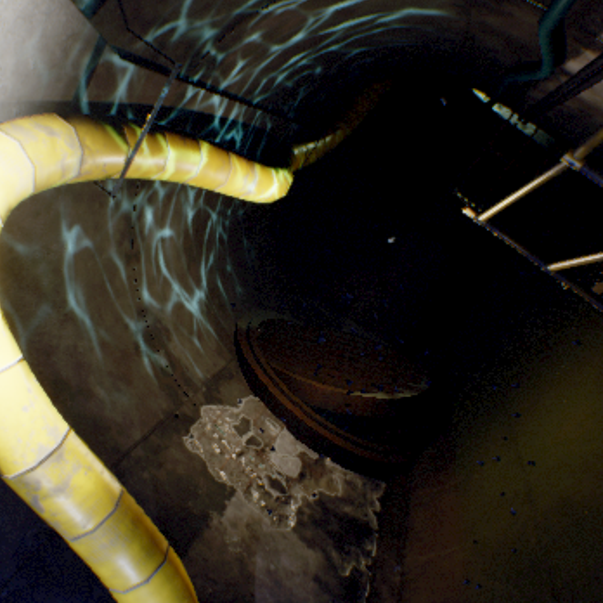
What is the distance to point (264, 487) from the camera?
539cm

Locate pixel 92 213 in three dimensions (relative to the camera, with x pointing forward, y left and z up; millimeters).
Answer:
(4715, 1823, 733)

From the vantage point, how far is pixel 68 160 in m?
3.37

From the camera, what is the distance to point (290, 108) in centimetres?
818

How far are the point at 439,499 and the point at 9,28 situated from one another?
5.94 m

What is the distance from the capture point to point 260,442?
6.00m

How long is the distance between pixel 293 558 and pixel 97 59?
4.24m

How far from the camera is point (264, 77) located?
6407mm

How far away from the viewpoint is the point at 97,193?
4.71 m

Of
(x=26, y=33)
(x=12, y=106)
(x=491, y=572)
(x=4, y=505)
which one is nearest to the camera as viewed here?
(x=26, y=33)

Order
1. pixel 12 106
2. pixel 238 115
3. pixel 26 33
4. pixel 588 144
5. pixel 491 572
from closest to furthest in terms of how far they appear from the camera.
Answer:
pixel 588 144 → pixel 26 33 → pixel 12 106 → pixel 491 572 → pixel 238 115

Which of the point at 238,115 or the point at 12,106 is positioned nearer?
the point at 12,106

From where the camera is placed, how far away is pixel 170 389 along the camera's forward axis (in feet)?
18.1

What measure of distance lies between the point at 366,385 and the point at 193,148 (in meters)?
3.97

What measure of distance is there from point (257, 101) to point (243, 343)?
298 centimetres

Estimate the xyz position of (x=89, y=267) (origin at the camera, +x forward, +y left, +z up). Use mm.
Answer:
(4766, 1890, 278)

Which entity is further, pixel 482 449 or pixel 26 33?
pixel 482 449

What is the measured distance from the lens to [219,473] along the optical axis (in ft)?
16.8

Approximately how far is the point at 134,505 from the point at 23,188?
1890mm

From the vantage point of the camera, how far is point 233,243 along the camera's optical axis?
8.35 metres

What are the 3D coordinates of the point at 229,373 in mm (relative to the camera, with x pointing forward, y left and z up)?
(6685, 913, -911)

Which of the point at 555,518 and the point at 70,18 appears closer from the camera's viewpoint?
the point at 70,18

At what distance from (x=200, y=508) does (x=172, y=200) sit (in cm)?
336
